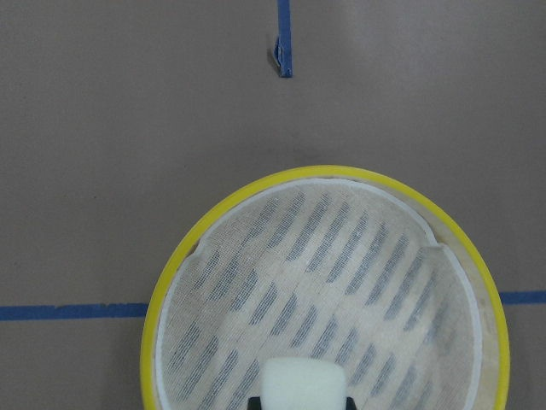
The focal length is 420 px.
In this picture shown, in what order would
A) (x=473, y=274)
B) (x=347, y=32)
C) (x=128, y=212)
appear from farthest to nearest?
(x=347, y=32) > (x=128, y=212) > (x=473, y=274)

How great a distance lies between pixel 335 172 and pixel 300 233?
51 millimetres

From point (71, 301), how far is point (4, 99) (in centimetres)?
15.8

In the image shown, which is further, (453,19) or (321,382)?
(453,19)

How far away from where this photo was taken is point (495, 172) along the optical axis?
33.5 centimetres

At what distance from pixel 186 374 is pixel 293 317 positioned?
0.07 metres

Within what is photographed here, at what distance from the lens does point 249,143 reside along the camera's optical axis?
319 mm

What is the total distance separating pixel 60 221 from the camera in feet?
0.99

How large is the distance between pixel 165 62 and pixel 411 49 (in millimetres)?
196

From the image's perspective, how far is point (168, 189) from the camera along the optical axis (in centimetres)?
31.1

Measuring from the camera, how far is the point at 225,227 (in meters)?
0.27

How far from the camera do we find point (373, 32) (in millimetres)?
335

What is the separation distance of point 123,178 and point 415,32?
0.847 ft

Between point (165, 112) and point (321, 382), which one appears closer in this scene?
point (321, 382)

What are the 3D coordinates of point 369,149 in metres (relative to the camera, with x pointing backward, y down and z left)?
(-0.325, -0.043, -0.047)

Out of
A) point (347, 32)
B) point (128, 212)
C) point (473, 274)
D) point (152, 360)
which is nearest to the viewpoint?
point (152, 360)

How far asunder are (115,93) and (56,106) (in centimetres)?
4.4

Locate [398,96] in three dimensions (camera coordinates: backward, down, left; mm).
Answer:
(-332, -87, -71)

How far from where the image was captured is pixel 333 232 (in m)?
0.29

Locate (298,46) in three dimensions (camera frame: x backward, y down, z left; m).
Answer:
(-0.326, -0.124, 0.009)

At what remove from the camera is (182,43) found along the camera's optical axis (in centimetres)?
32.3

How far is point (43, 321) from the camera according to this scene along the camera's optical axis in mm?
296

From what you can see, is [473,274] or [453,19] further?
[453,19]
